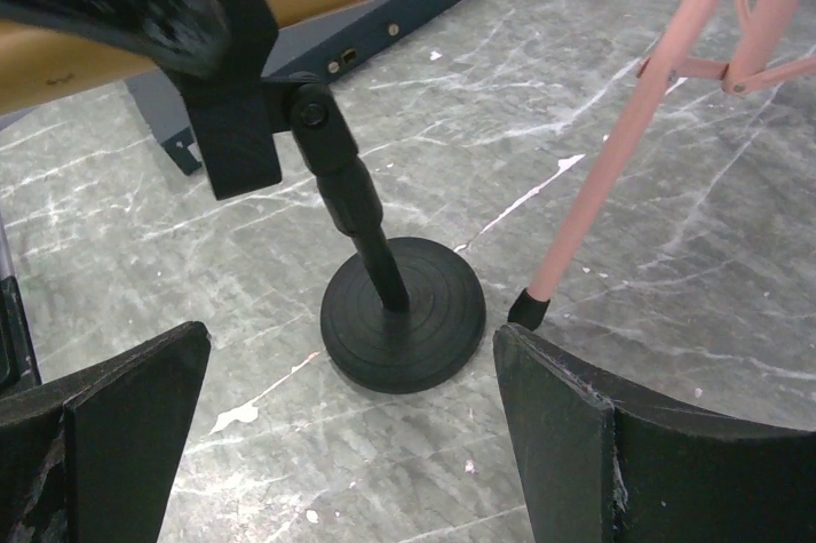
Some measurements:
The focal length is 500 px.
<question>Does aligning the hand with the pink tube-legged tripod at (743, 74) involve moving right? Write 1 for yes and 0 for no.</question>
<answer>1</answer>
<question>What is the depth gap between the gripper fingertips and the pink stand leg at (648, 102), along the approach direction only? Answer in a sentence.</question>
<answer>Along the tool axis, the pink stand leg at (648, 102) sits beyond the tool tip by 12.5 cm.</answer>
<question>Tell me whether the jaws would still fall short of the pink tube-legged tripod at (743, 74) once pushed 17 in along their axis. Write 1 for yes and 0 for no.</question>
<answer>0</answer>
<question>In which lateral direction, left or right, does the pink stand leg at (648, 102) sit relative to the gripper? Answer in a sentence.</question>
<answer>Measured against the claw, the pink stand leg at (648, 102) lies right.</answer>
